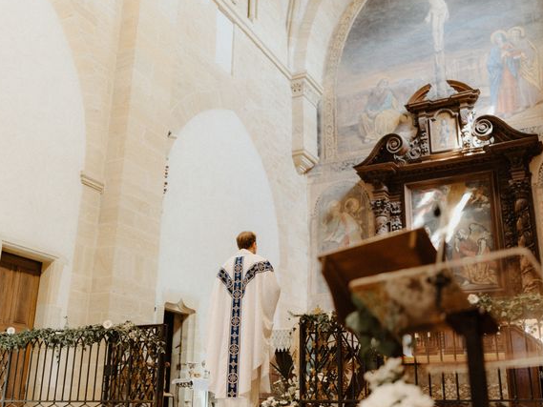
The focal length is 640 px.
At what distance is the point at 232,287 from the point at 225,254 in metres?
5.83

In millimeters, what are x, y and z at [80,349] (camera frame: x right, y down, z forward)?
(-2555, 1955, 8615)

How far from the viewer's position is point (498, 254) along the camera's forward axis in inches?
88.6

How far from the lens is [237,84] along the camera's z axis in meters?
13.6

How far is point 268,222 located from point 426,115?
4405 millimetres

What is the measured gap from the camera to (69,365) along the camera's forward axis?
27.7 feet

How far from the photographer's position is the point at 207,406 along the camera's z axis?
1094 cm

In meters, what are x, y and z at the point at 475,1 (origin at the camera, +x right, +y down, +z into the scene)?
(4.88, -4.84, 15.27)

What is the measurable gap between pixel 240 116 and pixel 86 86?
4.45 m

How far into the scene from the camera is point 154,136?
10.3 metres

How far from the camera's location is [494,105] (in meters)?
14.2

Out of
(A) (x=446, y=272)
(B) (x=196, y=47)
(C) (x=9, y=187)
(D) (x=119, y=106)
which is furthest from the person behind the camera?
(B) (x=196, y=47)

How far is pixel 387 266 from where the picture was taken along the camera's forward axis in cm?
282

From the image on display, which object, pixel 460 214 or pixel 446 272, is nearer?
pixel 446 272

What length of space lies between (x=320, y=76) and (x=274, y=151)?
322 centimetres

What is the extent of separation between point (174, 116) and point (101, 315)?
4.06 metres

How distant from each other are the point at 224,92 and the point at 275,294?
748 cm

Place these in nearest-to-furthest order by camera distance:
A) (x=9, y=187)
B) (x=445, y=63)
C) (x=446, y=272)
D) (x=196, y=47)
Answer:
1. (x=446, y=272)
2. (x=9, y=187)
3. (x=196, y=47)
4. (x=445, y=63)

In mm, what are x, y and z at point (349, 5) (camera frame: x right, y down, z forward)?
(2098, -5321, 17151)

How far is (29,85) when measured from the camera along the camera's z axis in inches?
339

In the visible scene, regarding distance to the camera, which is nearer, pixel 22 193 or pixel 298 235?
pixel 22 193

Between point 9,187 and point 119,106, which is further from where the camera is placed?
point 119,106

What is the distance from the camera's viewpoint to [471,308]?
212 centimetres
